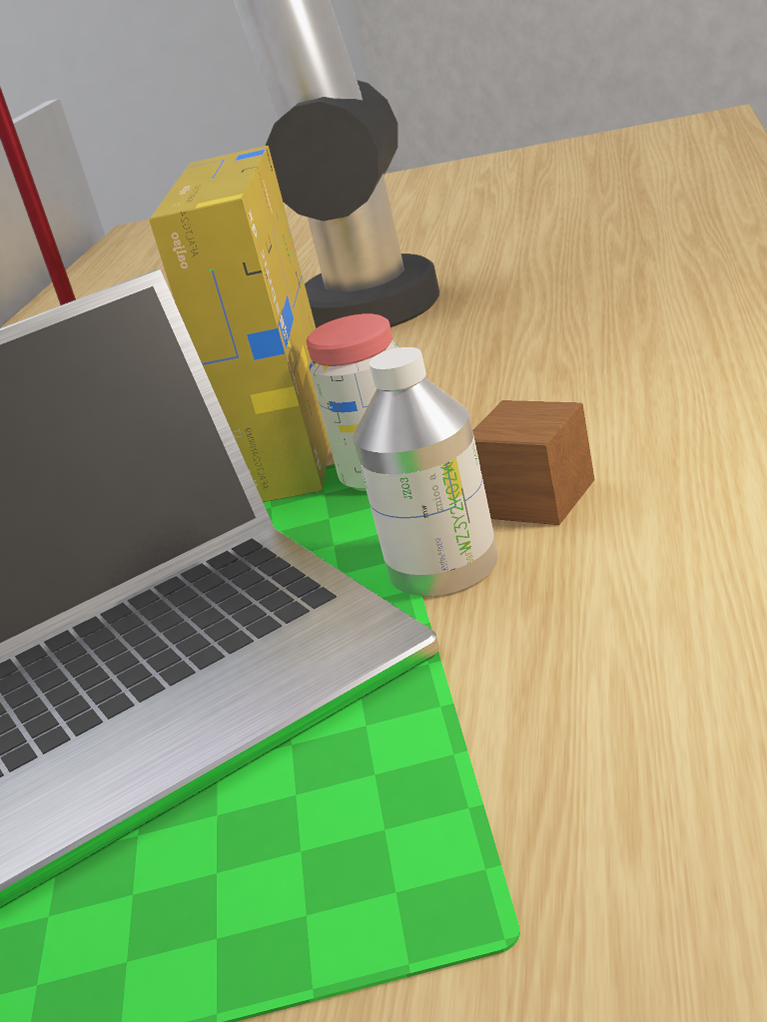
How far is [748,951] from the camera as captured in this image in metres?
0.454

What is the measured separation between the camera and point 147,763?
61.5 centimetres

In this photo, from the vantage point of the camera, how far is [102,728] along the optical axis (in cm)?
65.1

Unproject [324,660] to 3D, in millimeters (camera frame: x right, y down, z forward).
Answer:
(-32, 82, 661)

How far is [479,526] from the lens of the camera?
710mm

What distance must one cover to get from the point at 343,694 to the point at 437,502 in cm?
12.5

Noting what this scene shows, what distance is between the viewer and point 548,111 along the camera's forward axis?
4.430 metres

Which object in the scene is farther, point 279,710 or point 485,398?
point 485,398

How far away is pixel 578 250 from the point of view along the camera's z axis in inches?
48.54

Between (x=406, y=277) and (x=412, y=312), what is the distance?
0.117ft

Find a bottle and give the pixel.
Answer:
(423, 480)

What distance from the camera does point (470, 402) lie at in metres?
0.957

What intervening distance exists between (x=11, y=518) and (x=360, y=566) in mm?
217

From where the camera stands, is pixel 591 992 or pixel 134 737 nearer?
pixel 591 992

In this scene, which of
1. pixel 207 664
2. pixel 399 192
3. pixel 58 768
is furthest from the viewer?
pixel 399 192

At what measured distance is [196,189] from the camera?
82.9 centimetres

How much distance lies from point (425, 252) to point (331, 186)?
26.8cm

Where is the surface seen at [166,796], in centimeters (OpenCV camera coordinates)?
(-10.6, 14.0, 59.3)

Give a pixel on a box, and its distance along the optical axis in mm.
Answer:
(247, 313), 809 mm
